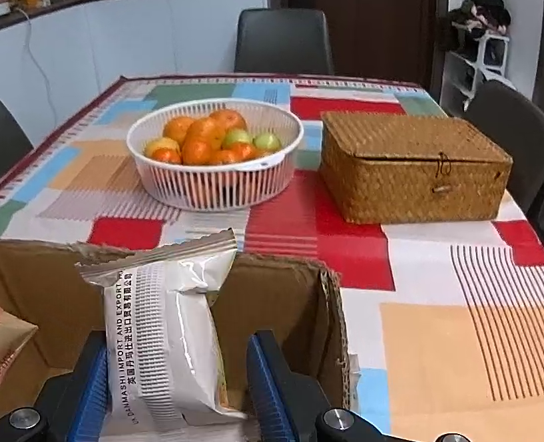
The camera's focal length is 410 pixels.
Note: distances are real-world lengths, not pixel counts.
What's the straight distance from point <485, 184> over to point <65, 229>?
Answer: 22.3 inches
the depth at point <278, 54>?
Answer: 60.6 inches
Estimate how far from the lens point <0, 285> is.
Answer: 9.6 inches
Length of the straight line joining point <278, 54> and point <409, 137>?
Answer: 45.7 inches
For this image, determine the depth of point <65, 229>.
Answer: 19.3 inches
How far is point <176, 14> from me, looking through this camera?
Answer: 67.8 inches
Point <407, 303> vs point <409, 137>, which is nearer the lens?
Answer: point <407, 303>
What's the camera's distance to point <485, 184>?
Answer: 19.9 inches
